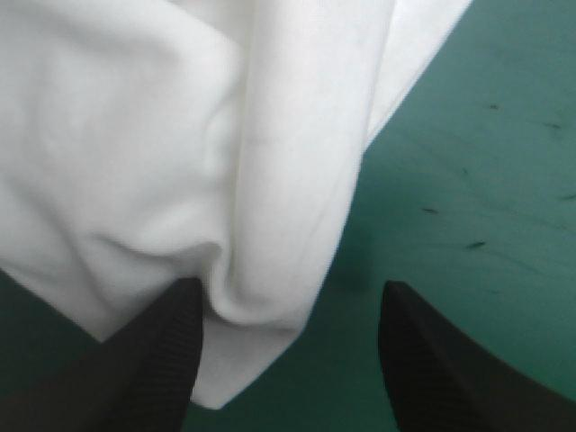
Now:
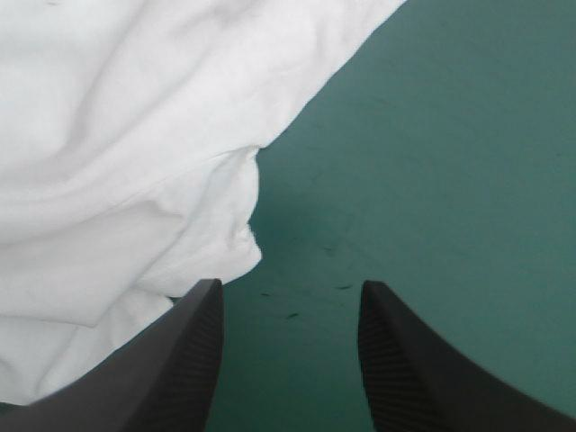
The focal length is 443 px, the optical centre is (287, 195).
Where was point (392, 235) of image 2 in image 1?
out of view
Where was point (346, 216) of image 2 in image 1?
out of view
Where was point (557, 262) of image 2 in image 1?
out of view
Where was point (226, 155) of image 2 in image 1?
out of view
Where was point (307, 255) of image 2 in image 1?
[514, 138]
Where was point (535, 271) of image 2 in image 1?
out of view
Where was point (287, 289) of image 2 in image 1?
[471, 201]
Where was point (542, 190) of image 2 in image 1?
out of view
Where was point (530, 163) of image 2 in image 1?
out of view
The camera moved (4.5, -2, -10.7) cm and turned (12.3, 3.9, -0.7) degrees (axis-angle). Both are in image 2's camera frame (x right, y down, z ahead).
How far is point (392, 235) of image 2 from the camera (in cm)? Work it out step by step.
In image 1: out of view, so can't triangulate
Depth ≈ 24.5 cm
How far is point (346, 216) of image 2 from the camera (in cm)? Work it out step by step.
In image 1: out of view, so can't triangulate
Depth ≈ 24.1 cm
